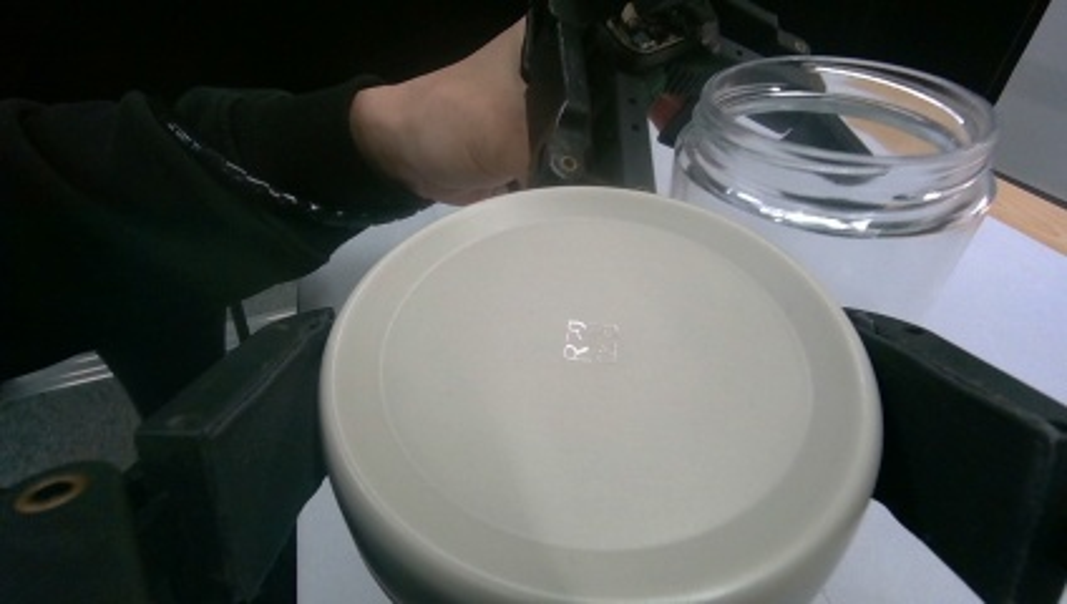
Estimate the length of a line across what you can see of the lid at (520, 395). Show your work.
Physical span ~ 7.4 cm
Endpoints: (320, 395), (877, 395)
Span in pixels = 877 - 320 = 557 px
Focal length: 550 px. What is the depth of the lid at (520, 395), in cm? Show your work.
Distance = focal length * physical span / span in pixels = 550 * 7.4 / 557 = 7.3 cm
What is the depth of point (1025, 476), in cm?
6.0
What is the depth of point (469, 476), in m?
0.07
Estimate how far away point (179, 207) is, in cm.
24.5
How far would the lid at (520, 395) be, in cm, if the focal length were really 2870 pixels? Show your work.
Distance = focal length * physical span / span in pixels = 2870 * 7.4 / 557 = 38.1 cm
